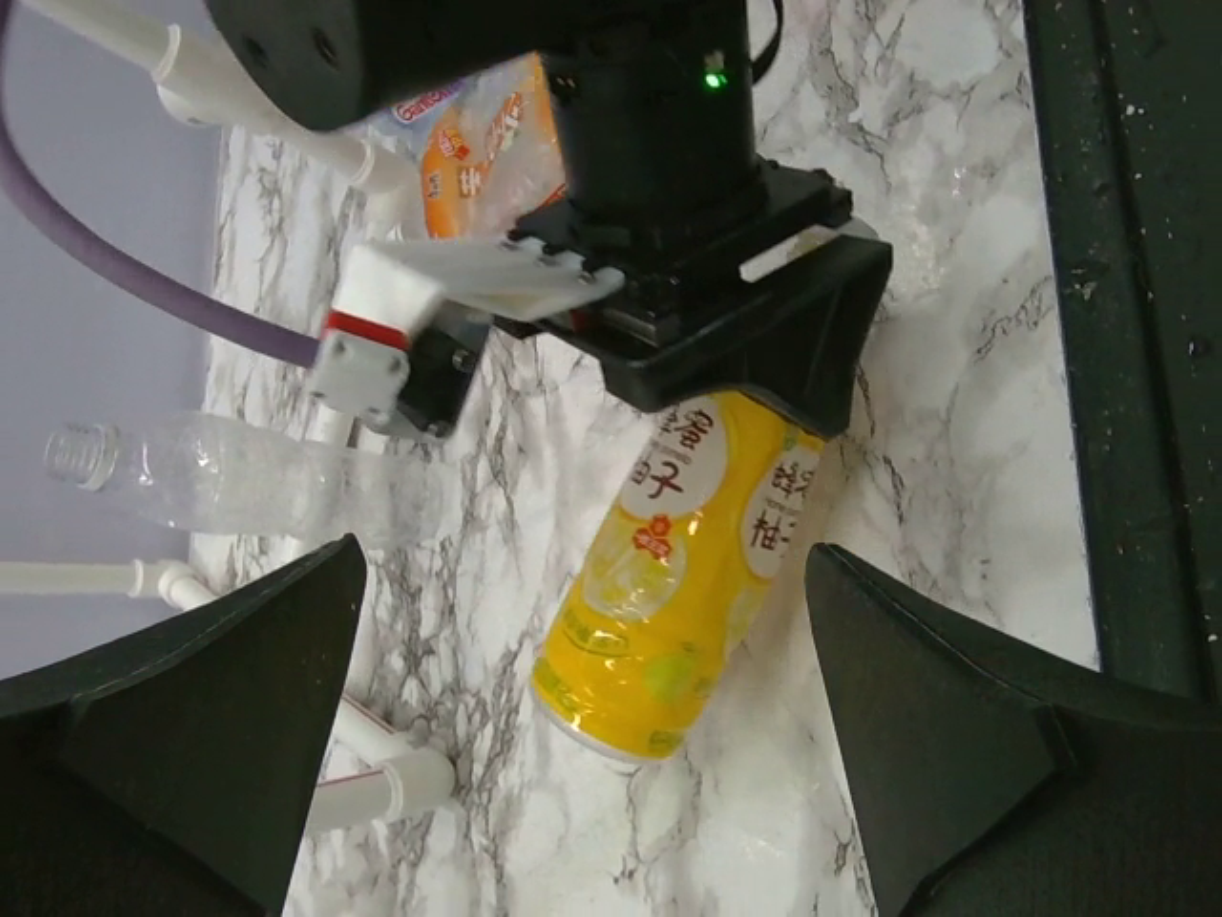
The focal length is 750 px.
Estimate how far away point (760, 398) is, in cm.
24.0
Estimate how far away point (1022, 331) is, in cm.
29.8
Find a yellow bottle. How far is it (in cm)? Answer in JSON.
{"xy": [669, 591], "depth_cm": 26.5}
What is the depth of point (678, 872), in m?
0.358
